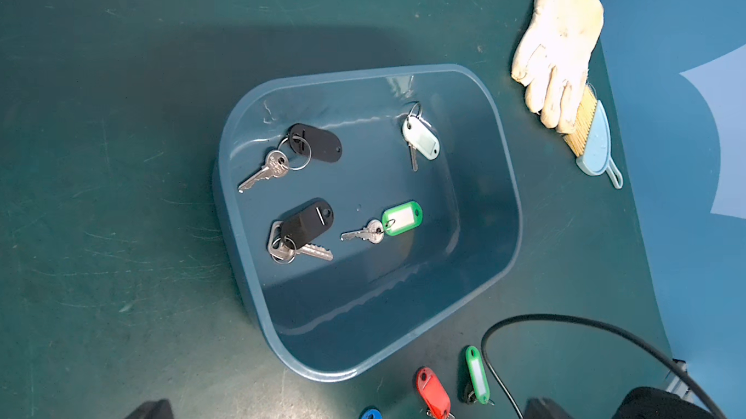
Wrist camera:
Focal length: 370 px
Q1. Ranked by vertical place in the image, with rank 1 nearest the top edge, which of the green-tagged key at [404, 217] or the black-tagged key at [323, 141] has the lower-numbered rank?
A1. the black-tagged key

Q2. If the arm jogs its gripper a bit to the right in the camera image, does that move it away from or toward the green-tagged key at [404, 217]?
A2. toward

